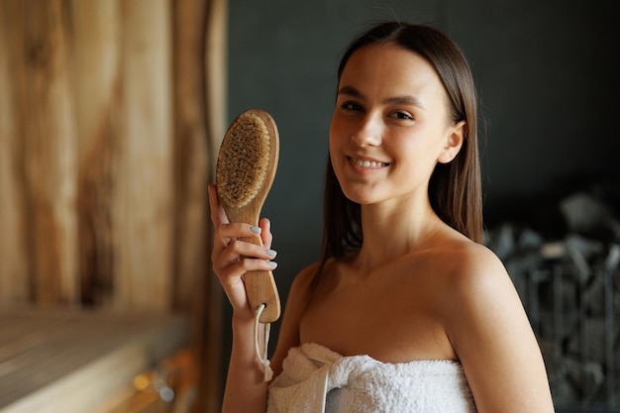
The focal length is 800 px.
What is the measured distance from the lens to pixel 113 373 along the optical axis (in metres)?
2.17

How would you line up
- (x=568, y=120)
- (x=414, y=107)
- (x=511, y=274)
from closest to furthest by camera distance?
(x=414, y=107) → (x=511, y=274) → (x=568, y=120)

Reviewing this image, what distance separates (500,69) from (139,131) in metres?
1.21

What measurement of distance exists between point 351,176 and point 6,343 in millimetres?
1571

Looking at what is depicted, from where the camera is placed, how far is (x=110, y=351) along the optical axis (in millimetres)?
2193

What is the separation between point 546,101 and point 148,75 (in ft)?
4.29

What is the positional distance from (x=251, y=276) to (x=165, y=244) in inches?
66.4

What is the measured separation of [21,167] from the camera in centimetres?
272

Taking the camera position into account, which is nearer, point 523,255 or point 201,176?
point 523,255

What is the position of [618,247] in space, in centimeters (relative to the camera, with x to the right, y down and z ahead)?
(84, 11, 217)

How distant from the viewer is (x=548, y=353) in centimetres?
215

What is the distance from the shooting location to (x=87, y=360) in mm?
2090

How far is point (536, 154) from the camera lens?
2.58m

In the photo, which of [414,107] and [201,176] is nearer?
[414,107]

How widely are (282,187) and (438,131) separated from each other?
1.63 meters

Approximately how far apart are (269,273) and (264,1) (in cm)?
175

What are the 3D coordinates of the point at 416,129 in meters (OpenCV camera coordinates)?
(0.14, -0.10, 1.04)

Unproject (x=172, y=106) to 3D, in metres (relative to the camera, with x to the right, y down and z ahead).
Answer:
(-0.46, -0.34, 2.67)

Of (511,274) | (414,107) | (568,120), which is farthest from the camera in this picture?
(568,120)

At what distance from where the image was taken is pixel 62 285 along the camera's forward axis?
2.76 m

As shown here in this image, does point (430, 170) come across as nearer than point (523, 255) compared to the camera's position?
Yes

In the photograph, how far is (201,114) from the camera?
266cm

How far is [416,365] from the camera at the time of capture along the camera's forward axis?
0.99m
